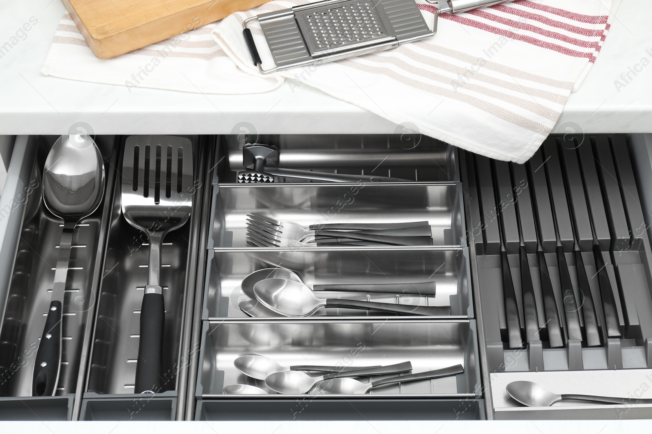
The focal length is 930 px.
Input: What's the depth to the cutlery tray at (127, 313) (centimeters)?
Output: 101.7 cm.
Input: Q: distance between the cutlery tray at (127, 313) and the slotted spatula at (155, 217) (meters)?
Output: 0.111 m.
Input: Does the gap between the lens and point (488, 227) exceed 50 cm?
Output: Yep.
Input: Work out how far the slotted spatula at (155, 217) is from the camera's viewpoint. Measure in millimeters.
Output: 1041 mm.
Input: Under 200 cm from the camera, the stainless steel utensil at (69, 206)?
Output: Yep.
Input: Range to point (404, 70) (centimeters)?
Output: 94.4 cm.
